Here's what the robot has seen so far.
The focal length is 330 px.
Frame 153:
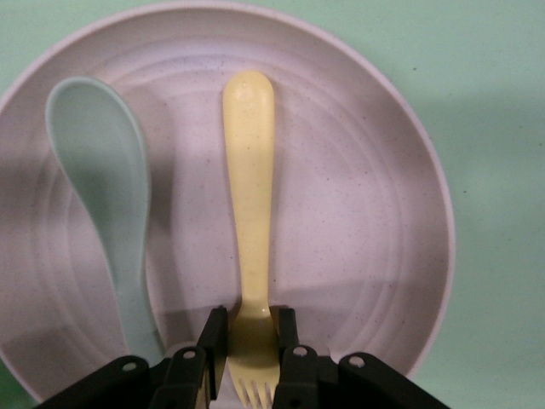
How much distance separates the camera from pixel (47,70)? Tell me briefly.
Approximately 12.0 cm.
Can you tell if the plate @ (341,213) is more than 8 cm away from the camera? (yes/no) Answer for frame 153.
yes
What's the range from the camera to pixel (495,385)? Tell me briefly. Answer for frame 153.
I'd estimate 17.0 cm.
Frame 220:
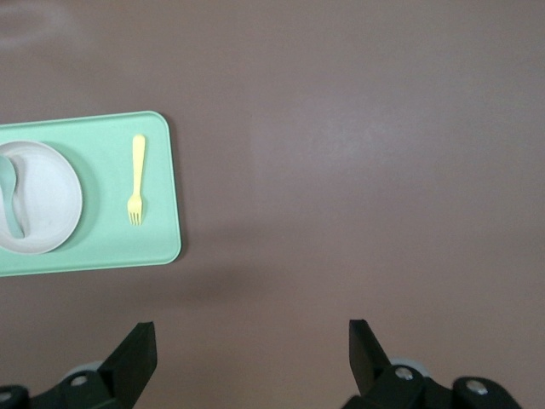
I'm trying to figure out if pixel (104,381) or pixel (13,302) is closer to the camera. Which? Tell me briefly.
Pixel (104,381) is in front.
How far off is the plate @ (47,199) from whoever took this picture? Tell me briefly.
The plate @ (47,199) sits about 57.8 cm away.
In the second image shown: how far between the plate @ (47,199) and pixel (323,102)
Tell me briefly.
Best guess: 51.2 cm.
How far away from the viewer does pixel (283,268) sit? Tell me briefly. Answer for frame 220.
Its depth is about 58.1 cm.
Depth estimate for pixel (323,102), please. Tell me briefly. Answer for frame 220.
Roughly 55.6 cm from the viewpoint.
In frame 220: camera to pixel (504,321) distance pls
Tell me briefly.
Its depth is about 57.4 cm.
